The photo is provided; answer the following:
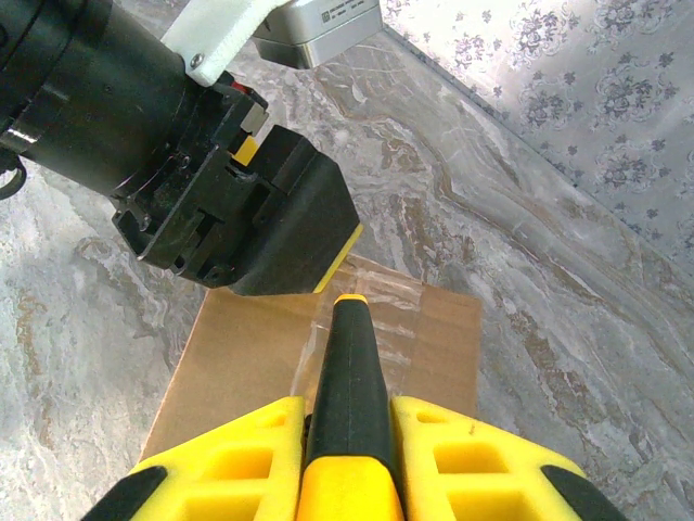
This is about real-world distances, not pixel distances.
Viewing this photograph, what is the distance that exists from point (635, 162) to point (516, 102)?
0.493 feet

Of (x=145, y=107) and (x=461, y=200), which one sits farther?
(x=461, y=200)

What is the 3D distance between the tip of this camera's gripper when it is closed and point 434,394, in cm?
10.2

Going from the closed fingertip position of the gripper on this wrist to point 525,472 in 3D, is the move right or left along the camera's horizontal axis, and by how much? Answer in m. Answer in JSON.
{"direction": "right", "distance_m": 0.025}

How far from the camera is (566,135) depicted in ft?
1.64

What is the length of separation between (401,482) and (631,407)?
42.8 centimetres

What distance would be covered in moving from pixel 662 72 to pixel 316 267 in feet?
1.41

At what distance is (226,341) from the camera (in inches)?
7.27

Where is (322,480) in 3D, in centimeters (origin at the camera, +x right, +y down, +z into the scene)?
(-0.4, 3.3, 6.3)

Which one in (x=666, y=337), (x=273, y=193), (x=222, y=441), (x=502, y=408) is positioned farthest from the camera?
(x=666, y=337)

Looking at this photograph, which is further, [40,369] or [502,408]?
[502,408]

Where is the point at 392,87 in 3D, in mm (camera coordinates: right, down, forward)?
(53, -210, 510)

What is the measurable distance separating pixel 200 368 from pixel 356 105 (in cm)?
38.6

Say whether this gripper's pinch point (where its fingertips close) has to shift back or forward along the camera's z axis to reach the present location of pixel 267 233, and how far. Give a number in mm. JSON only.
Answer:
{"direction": "forward", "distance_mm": 58}

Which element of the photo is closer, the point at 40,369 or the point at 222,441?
the point at 222,441

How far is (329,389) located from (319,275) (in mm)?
92

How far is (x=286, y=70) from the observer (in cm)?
48.6

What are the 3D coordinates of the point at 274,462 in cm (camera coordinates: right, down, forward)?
(-1.2, 3.2, 6.6)

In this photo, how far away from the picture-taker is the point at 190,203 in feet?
0.41

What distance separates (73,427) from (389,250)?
29.3cm

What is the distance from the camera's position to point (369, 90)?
49.9cm

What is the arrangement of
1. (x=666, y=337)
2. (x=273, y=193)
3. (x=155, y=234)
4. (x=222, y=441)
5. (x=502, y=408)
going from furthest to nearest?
(x=666, y=337) → (x=502, y=408) → (x=273, y=193) → (x=155, y=234) → (x=222, y=441)

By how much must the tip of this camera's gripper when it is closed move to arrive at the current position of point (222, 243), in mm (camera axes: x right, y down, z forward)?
(-45, -41, 54)

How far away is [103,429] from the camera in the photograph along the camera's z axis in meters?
0.30

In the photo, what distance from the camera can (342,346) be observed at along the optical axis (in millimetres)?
98

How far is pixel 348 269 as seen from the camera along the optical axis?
0.20 meters

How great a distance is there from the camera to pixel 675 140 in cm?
42.9
